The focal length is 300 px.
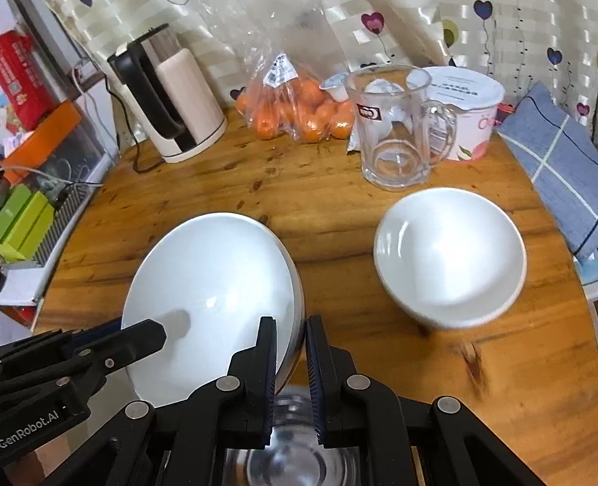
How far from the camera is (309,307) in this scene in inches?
9.94

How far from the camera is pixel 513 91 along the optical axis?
520 millimetres

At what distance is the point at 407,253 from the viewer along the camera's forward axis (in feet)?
0.69

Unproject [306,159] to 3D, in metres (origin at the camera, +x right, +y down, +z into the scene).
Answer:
(0.010, -0.111, 0.381)

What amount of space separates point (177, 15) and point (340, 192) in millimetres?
442

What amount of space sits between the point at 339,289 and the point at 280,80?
11.62 inches

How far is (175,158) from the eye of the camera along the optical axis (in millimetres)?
485

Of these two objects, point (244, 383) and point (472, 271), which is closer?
point (244, 383)

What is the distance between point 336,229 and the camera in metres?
0.30

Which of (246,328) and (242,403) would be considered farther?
(246,328)

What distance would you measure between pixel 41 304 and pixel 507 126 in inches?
41.23

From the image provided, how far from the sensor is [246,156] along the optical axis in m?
0.43

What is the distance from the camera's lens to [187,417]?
0.201 feet

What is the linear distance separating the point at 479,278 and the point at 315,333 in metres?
0.16

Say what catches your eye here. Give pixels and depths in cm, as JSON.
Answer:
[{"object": "white plate", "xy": [210, 302], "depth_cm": 17.0}]

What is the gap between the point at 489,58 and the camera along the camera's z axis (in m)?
0.45

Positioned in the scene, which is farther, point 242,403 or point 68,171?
point 68,171

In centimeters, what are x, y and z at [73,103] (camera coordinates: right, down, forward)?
(-61.1, -39.1, 56.2)
